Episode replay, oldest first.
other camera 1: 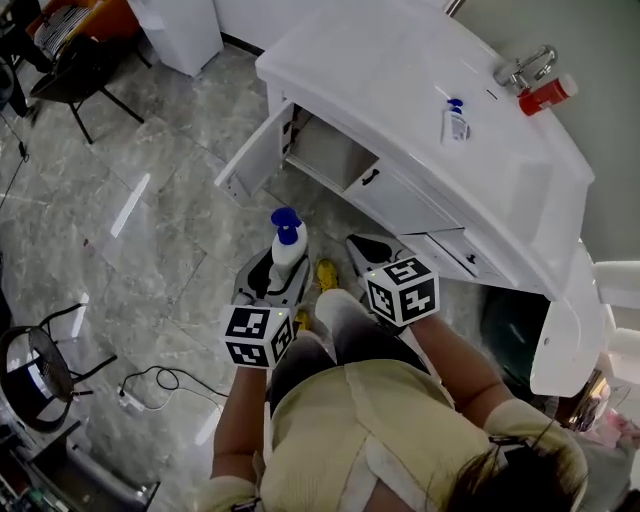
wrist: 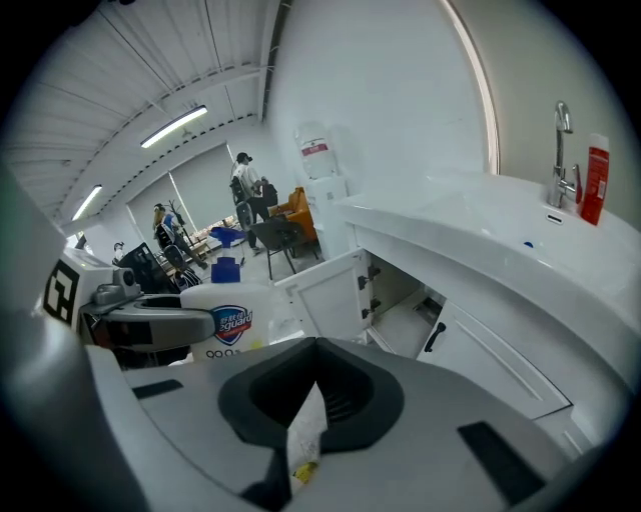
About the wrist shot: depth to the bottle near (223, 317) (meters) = 0.1
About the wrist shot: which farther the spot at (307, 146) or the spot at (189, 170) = spot at (189, 170)
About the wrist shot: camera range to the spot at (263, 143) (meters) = 2.9
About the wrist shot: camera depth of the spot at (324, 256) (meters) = 1.7
